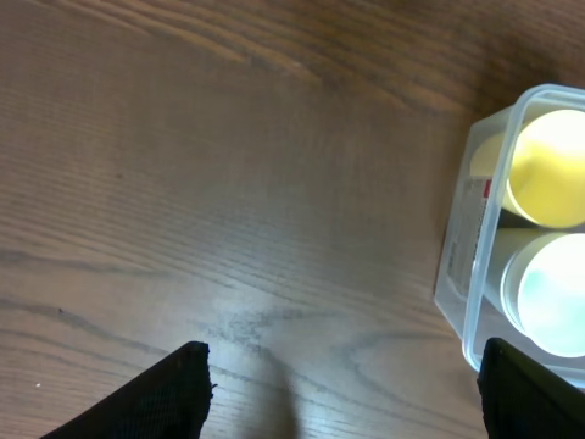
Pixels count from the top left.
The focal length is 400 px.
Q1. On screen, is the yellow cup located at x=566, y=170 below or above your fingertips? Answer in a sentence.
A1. The yellow cup located at x=566, y=170 appears above the fingertips in the picture.

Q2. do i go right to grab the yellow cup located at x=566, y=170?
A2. yes

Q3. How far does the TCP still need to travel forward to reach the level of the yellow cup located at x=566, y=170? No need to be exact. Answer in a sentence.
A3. The remaining forward travel before the fingers are even with the yellow cup located at x=566, y=170 is 0.21m.

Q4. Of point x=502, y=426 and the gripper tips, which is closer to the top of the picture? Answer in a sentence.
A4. The gripper tips are closer to the top edge than point x=502, y=426.

